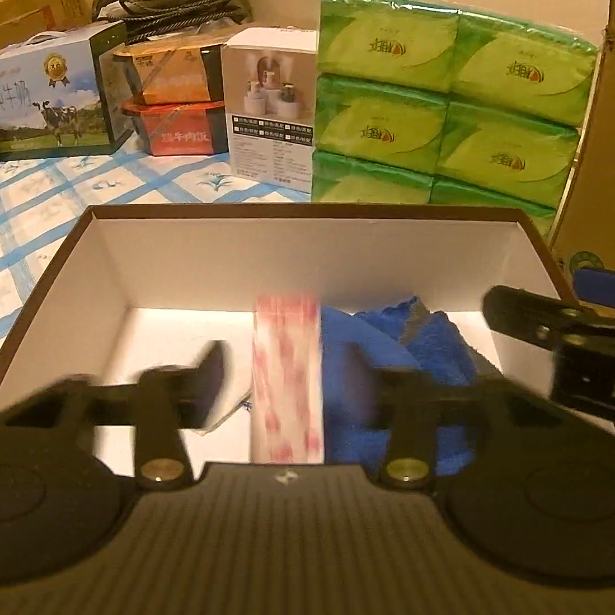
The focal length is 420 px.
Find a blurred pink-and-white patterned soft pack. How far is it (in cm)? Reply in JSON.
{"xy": [289, 376], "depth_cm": 15.0}
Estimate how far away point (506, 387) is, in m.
0.086
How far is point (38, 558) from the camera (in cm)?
3.5
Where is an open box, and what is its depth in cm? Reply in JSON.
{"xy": [297, 214], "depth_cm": 29.9}
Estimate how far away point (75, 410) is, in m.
0.076
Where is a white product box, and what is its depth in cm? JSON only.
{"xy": [272, 107], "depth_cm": 47.0}
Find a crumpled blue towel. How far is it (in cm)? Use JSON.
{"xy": [415, 342], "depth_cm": 29.6}
